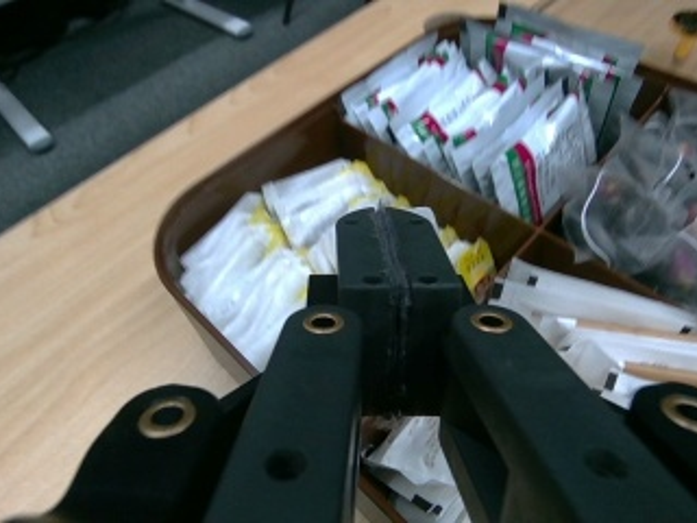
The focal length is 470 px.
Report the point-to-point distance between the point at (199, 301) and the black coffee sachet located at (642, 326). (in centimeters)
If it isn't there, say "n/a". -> n/a
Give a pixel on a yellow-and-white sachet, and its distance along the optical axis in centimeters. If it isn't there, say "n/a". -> (475, 266), 21.6 cm
